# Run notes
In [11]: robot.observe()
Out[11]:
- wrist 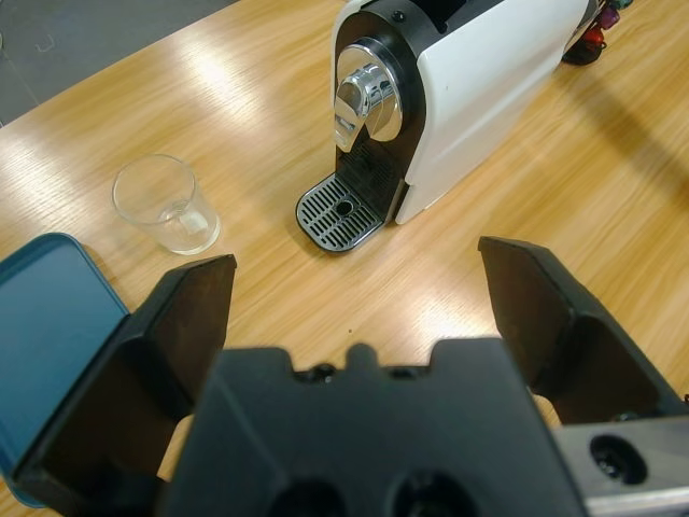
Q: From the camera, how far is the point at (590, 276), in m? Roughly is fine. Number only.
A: 0.39
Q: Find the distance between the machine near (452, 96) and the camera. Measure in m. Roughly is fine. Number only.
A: 0.20
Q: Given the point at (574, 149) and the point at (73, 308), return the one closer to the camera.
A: point at (73, 308)
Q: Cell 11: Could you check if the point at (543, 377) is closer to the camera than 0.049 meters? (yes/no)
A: no
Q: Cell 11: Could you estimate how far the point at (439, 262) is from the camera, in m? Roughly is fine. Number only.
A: 0.38
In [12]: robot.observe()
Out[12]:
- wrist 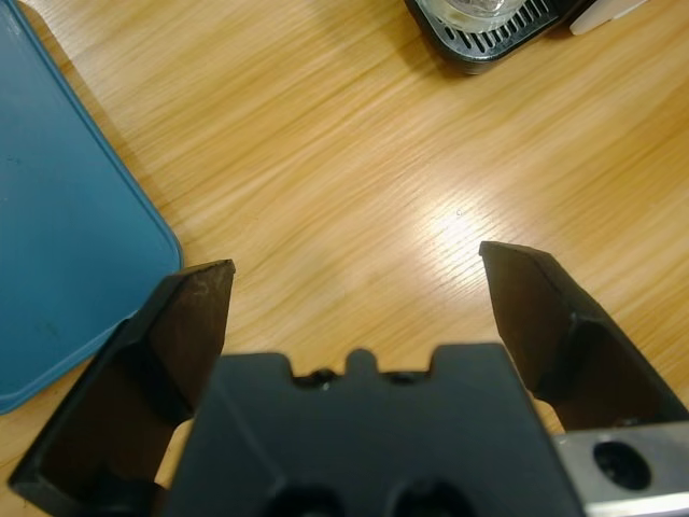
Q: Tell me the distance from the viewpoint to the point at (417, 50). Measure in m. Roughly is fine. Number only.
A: 0.21
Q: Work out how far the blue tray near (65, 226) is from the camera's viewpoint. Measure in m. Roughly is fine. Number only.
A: 0.19
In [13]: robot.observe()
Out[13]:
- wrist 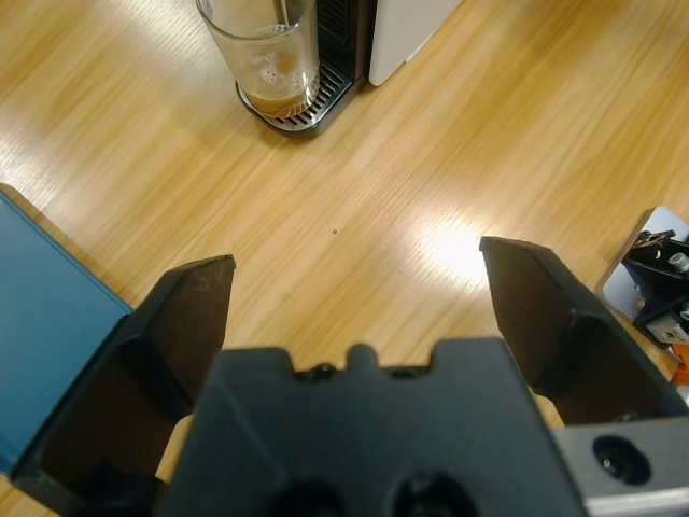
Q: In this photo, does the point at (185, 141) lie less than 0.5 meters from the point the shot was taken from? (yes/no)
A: yes
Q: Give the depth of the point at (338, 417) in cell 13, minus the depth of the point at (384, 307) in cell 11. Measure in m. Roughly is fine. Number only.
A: -0.31
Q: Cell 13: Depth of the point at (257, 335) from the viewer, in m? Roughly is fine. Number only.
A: 0.28
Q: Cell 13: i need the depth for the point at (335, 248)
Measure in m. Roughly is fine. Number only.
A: 0.29
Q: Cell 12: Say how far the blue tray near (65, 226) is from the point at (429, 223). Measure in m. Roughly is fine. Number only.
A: 0.23
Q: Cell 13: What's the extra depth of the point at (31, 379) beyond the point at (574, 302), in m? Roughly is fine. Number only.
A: 0.19
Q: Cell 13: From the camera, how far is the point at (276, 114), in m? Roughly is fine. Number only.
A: 0.26
